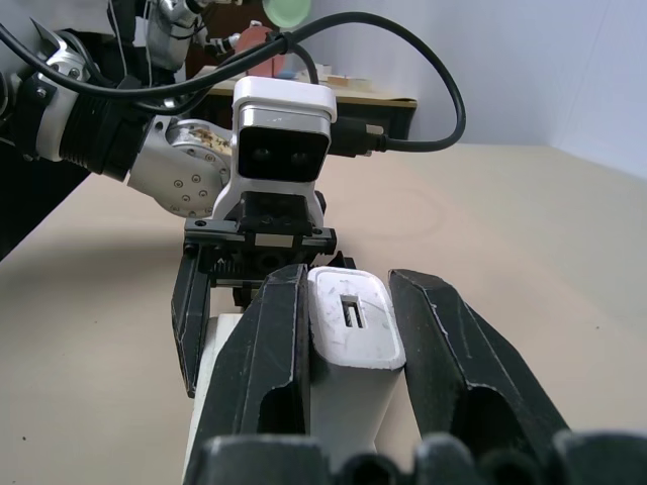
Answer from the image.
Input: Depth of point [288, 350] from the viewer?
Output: 6.4 cm.
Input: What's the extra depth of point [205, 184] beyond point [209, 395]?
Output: 20.2 cm.
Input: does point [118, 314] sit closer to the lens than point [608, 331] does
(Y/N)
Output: Y.
